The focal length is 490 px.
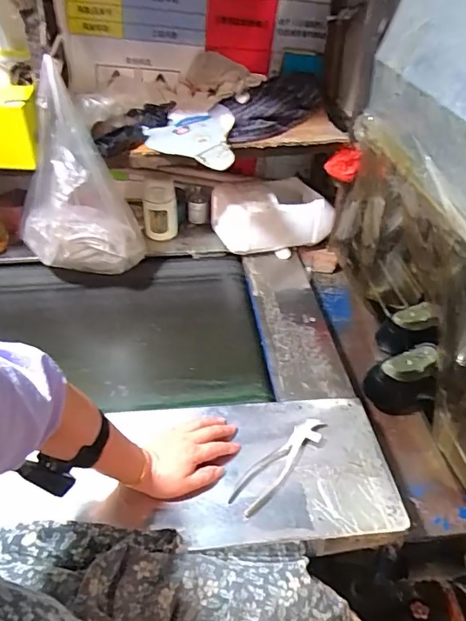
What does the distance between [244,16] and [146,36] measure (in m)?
0.214

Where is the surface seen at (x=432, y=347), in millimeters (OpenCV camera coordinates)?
(355, 66, 865)

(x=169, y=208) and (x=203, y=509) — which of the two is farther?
(x=169, y=208)

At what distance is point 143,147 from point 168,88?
0.226m

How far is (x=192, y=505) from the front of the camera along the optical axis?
2.174 feet

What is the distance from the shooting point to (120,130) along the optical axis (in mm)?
957

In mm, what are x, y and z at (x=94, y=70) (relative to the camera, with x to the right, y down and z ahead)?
(-306, -529, 1074)

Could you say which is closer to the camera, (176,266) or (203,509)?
(203,509)

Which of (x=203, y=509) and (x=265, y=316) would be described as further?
(x=265, y=316)

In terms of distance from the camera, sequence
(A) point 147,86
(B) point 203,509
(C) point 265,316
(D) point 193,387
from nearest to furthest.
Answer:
1. (B) point 203,509
2. (D) point 193,387
3. (C) point 265,316
4. (A) point 147,86

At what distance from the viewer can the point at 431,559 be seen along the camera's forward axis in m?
0.835

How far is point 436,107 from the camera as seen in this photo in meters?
0.722

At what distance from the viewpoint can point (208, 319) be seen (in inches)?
38.70

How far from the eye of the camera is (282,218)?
3.562 ft

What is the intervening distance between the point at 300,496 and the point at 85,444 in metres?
0.305

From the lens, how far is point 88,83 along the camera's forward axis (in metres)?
1.080

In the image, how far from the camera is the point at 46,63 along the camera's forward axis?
2.608ft

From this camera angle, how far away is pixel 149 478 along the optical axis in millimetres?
655

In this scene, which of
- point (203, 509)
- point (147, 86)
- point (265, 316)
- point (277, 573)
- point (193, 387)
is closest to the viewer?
point (277, 573)

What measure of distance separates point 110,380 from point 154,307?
0.624 ft

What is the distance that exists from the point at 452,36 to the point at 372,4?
0.784 feet

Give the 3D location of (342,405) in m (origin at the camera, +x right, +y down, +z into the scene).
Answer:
(0.180, 0.156, 0.798)

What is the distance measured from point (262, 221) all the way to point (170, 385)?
17.34 inches
